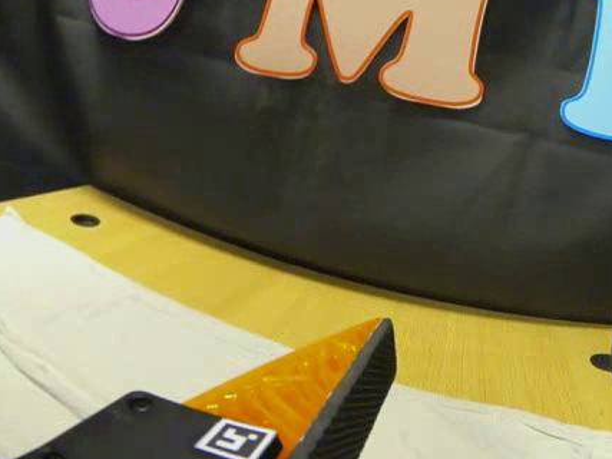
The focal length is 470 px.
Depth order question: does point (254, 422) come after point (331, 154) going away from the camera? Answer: No
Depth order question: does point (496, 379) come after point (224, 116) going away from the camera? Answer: No
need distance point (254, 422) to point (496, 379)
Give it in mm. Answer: ~483 millimetres
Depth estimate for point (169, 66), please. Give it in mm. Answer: Roughly 627 millimetres from the viewpoint.
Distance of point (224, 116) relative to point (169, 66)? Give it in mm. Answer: I get 122 millimetres.
